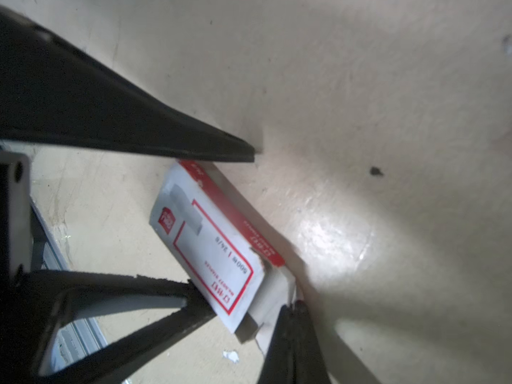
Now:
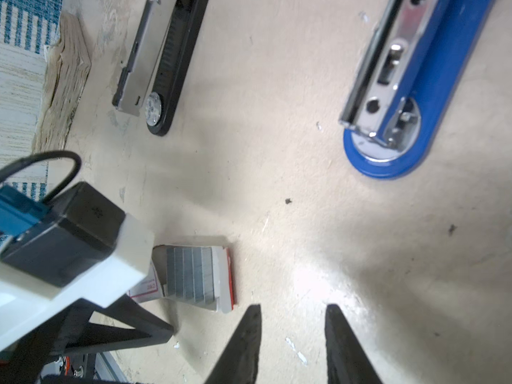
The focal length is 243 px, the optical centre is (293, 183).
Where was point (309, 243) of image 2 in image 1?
[397, 254]
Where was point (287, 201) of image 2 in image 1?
[374, 171]
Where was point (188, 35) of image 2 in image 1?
out of view
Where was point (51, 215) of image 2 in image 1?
moved
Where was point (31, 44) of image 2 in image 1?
out of view
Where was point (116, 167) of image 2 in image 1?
[73, 12]
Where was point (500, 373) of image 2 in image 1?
out of view
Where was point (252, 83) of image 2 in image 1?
out of view
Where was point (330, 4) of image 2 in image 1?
out of view
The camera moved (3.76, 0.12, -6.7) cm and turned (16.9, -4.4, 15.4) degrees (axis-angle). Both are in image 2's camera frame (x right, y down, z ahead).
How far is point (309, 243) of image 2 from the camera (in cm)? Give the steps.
In image 1: (397, 254)
Lens distortion: small
Corrected for the turn = (397, 254) rotated by (-16.9, 4.4, -15.4) degrees = (464, 305)
Disparity in x = 464 - 309 = 155 px
Pixels from centre = 464 - 293 = 171 px
Depth = (focal length · move right - pixels from centre · move ahead) / disparity = (243 · 3.76 - 171 · (-6.7)) / 155 = (913.68 - (-1145.7)) / 155 = 2059.38 / 155 = 13.3 cm
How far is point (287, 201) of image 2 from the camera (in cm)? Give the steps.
In image 1: (374, 171)
Lens distortion: small
Corrected for the turn = (374, 171) rotated by (-16.9, 4.4, -15.4) degrees = (400, 219)
Disparity in x = 400 - 287 = 113 px
Pixels from centre = 400 - 293 = 107 px
Depth = (focal length · move right - pixels from centre · move ahead) / disparity = (243 · 3.76 - 107 · (-6.7)) / 113 = (913.68 - (-716.9)) / 113 = 1630.58 / 113 = 14.4 cm
